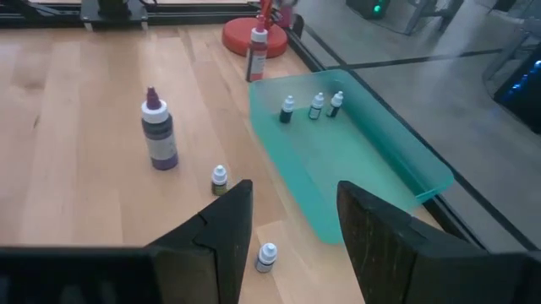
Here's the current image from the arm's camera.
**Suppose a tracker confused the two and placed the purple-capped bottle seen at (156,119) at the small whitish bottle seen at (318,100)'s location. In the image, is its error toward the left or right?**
right

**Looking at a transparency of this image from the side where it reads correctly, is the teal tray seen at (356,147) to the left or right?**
right

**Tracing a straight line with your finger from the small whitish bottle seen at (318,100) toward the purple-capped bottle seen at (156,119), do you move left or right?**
left

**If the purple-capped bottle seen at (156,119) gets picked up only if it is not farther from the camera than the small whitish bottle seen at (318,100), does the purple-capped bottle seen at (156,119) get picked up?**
yes

